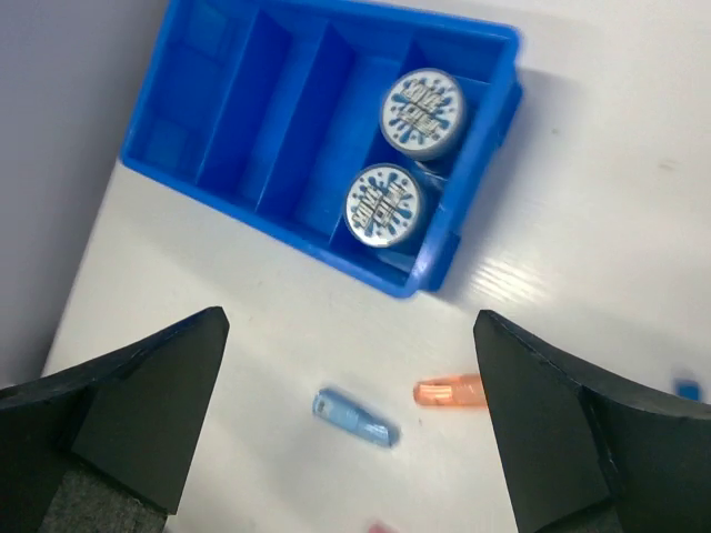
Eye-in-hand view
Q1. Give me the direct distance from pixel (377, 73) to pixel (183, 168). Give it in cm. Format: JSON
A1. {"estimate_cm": 24.8}

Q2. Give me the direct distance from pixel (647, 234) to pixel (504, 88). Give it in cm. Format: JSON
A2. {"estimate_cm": 15.3}

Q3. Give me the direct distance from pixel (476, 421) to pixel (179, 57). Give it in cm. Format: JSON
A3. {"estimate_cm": 45.2}

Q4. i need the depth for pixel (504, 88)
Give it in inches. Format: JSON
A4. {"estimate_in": 11.4}

